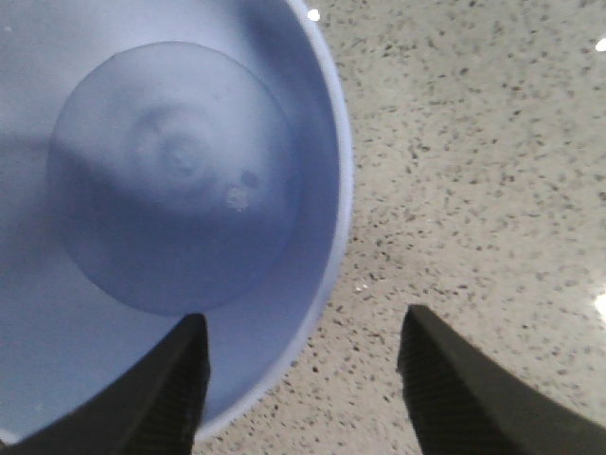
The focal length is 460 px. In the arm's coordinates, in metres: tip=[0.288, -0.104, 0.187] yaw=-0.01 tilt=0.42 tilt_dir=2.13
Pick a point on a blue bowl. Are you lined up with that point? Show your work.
Blue bowl: at (175, 144)
Going straight down, the gripper lands at: (309, 343)
Offset right in the picture ≈ -0.069 m
Offset up in the picture ≈ 0.063 m
Picture right, in the arm's axes = (cos(yaw), sin(yaw)) = (cos(-0.01), sin(-0.01)) = (1.000, -0.010)
Picture up, in the arm's axes = (-sin(yaw), cos(yaw)) = (0.010, 1.000)
Move = offset right × picture right + offset up × picture up = -0.069 × (1.000, -0.010) + 0.063 × (0.010, 1.000) = (-0.068, 0.064) m
Goal = tip + move = (0.288, -0.104) + (-0.068, 0.064) = (0.220, -0.040) m
Length of the move = √((-0.068)² + 0.064²) = 0.093 m
Lined up (within 0.02 m)? 0.093 ≥ 0.02, so no
